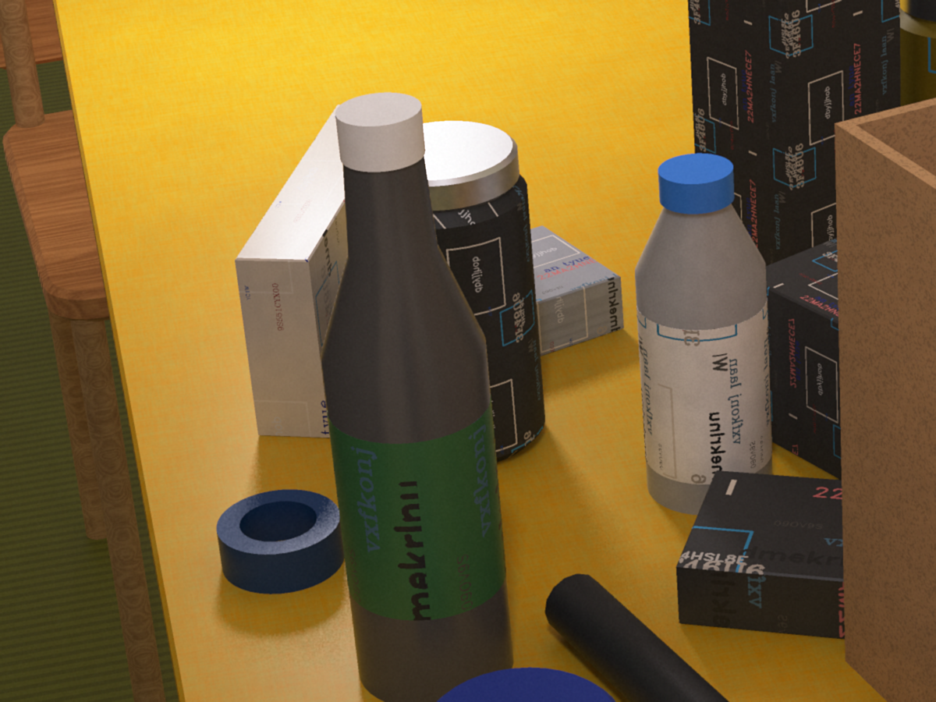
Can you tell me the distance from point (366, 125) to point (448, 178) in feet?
0.615

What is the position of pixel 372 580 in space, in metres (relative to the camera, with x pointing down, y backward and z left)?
(0.085, -0.990, 0.035)

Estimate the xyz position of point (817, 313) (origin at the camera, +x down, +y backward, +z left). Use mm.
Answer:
(-16, -1107, -144)

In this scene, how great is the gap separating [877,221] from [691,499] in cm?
24.0

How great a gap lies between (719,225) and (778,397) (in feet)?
0.363

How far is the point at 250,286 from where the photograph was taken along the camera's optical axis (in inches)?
46.12

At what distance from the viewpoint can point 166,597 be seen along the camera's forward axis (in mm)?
1094

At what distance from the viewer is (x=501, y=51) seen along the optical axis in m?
1.604

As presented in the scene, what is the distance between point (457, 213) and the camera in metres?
1.110

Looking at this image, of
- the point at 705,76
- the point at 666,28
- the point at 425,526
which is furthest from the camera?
the point at 666,28

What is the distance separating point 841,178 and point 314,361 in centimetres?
33.3

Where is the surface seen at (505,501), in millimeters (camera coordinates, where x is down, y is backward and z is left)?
(64, -1139, -16)

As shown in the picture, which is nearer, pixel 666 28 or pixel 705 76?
pixel 705 76

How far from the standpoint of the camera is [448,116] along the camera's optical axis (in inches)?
59.86

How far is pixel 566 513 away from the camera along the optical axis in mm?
1127

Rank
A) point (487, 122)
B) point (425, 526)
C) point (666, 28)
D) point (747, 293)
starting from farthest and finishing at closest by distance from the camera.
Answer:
point (666, 28)
point (487, 122)
point (747, 293)
point (425, 526)

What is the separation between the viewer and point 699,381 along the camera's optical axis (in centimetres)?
108.7

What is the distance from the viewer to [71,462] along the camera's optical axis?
2920 millimetres

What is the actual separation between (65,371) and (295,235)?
1.536m

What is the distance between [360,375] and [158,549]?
215mm

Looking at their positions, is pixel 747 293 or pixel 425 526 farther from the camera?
pixel 747 293

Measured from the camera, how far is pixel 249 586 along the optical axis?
1.091m

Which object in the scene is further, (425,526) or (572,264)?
(572,264)
